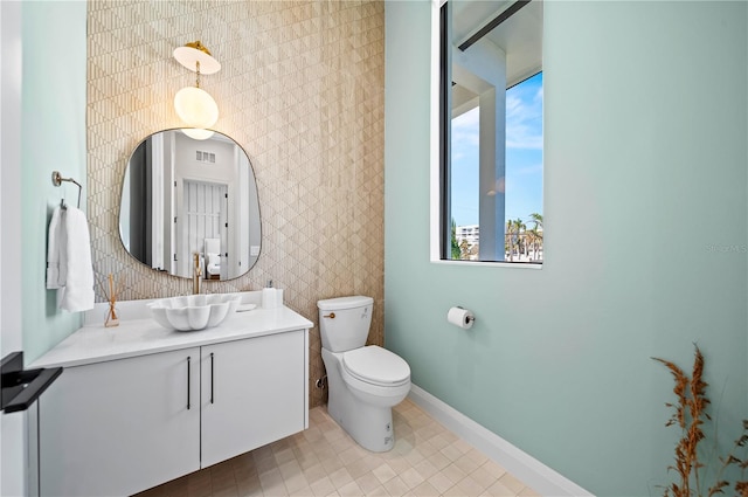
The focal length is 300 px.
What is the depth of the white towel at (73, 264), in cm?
114.1
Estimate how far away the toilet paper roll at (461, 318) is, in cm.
166.7
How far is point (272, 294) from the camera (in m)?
1.786
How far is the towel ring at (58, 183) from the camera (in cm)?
114.6
